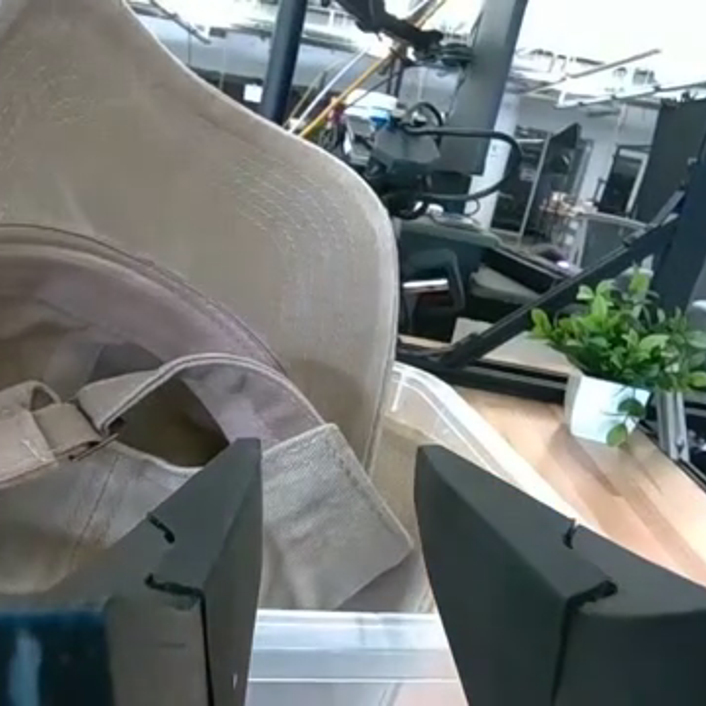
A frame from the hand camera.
Question: Across and up/down, how far is the beige hat @ x=110, y=236 from where the TCP is pointing? Report lengths in metres.
Answer: 0.063 meters left, 0.026 meters up

Question: Robot self-check: advance 0.2 meters in gripper direction; still short of the beige hat @ x=110, y=236?
Answer: no

